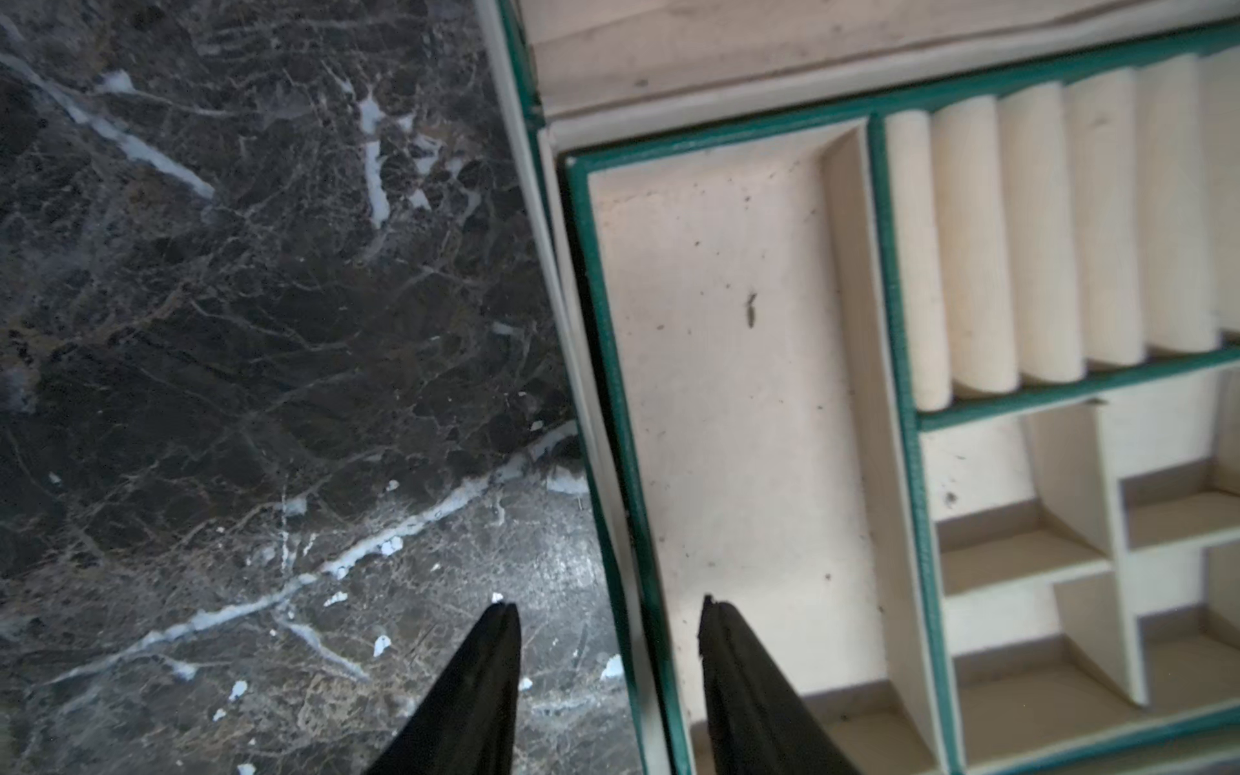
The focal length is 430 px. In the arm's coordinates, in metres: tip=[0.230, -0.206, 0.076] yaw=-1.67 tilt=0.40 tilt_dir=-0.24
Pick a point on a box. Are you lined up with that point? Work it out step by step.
Box: pixel (898, 321)
Going straight down, the gripper lands at: (607, 599)
Gap right in the picture ≈ 0.065 m
Gap up in the picture ≈ 0.062 m
Picture right, in the arm's axes = (cos(yaw), sin(yaw)) = (cos(-1.67), sin(-1.67)) = (-0.099, -0.995)
Picture up, in the arm's axes = (-sin(yaw), cos(yaw)) = (0.995, -0.099)
Move = gap right × picture right + gap up × picture up = 0.065 × (-0.099, -0.995) + 0.062 × (0.995, -0.099) = (0.055, -0.071) m
Goal = tip + move = (0.230, -0.206) + (0.055, -0.071) = (0.285, -0.277) m
Distance to move = √(0.055² + (-0.071)²) = 0.090 m
Lined up (within 0.02 m)? 0.090 ≥ 0.02, so no
